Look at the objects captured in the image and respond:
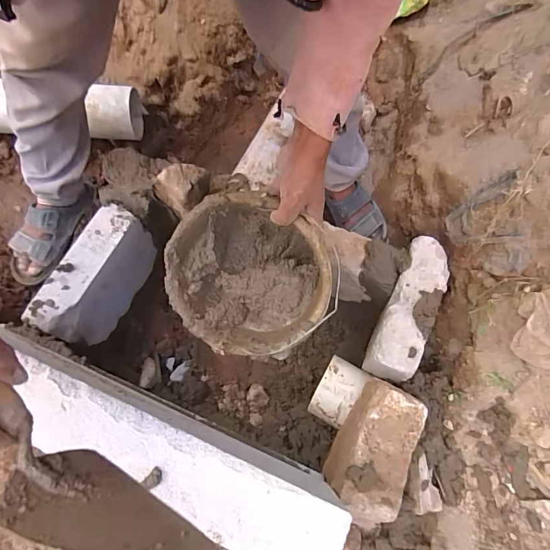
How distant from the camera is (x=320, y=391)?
2.236 feet

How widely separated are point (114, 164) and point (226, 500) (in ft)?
2.202

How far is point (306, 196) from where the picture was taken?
45.3cm

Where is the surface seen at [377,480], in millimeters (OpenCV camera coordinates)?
(136, 274, 513)

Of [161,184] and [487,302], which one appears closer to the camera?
[487,302]

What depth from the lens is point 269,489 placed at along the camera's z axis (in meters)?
0.384

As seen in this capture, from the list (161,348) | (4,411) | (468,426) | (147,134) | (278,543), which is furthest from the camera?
(147,134)

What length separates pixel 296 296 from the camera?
582 millimetres

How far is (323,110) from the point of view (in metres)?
0.399

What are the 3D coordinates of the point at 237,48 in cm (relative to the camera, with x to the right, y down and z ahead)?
(-9.0, -53.7, 91.2)

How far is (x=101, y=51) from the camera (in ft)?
2.015

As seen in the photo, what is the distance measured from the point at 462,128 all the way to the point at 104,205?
0.722 m

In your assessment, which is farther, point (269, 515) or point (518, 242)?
point (518, 242)

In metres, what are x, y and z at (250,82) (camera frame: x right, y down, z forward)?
(-0.061, -0.485, 0.967)

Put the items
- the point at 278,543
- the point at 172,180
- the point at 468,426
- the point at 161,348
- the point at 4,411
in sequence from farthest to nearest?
the point at 161,348, the point at 172,180, the point at 468,426, the point at 278,543, the point at 4,411

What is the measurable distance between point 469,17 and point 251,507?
0.982 m

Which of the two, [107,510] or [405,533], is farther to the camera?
[405,533]

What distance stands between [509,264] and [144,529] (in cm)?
62.3

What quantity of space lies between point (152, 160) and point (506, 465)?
82.7 cm

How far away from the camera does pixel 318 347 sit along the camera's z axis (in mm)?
901

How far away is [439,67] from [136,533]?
3.008ft

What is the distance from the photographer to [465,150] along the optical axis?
2.411ft

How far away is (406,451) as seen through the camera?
0.539 meters
